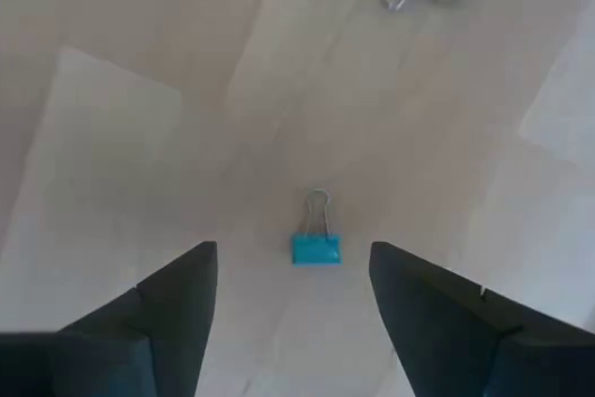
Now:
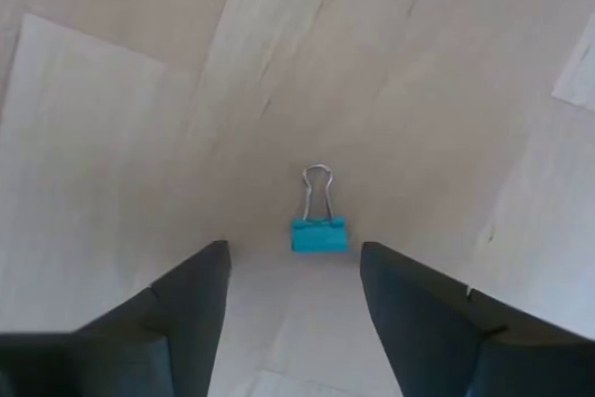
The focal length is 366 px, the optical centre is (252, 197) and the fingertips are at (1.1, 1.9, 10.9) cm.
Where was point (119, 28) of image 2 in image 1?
[149, 64]
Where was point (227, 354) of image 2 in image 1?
[222, 355]
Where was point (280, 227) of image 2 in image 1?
[281, 241]
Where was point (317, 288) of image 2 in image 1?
[312, 296]
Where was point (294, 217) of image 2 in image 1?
[295, 233]
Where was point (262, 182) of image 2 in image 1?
[269, 203]
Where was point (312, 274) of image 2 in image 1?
[308, 284]
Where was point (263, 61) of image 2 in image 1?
[276, 96]
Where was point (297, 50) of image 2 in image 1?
[307, 88]
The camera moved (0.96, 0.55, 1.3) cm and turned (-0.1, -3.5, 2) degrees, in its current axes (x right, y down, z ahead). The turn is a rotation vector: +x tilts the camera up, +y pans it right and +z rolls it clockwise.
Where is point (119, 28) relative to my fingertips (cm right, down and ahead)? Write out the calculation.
Match in image 1: (149, 64)
Lens distortion: small
Without the rotation = (149, 64) rotated by (0.1, 3.5, -2) degrees = (168, 69)
Shift in x = 168 - 119 = 49 px
Pixels from centre = 168 - 252 = -84 px
Depth = (focal length · move right - pixels from centre · move ahead) / shift = (366 · 0.96 - (-84) · 1.3) / 49 = (351.36 - (-109.2)) / 49 = 460.56 / 49 = 9.4 cm
Right of the camera = (x - centre x) · depth / focal length = (119 - 252) · 9.4 / 366 = -3.4 cm
Down from the camera = (y - centre y) · depth / focal length = (28 - 197) · 9.4 / 366 = -4.3 cm
From the fingertips = (right, down, depth) - fingertips = (-3.4, -4.3, 9.4) - (1.1, 1.9, 10.9) = (-4.5, -6.2, -1.5) cm
Between the fingers? no
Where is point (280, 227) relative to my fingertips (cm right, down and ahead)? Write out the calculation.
Match in image 1: (281, 241)
Lens distortion: small
Without the rotation = (281, 241) rotated by (0.1, 3.5, -2) degrees = (305, 239)
Shift in x = 305 - 280 = 25 px
Pixels from centre = 305 - 252 = 53 px
Depth = (focal length · move right - pixels from centre · move ahead) / shift = (366 · 0.96 - 53 · 1.3) / 25 = (351.36 - 68.9) / 25 = 282.46 / 25 = 11.3 cm
Right of the camera = (x - centre x) · depth / focal length = (280 - 252) · 11.3 / 366 = 0.9 cm
Down from the camera = (y - centre y) · depth / focal length = (227 - 197) · 11.3 / 366 = 0.9 cm
From the fingertips = (right, down, depth) - fingertips = (0.9, 0.9, 11.3) - (1.1, 1.9, 10.9) = (-0.2, -1.0, 0.4) cm
Between the fingers? maybe
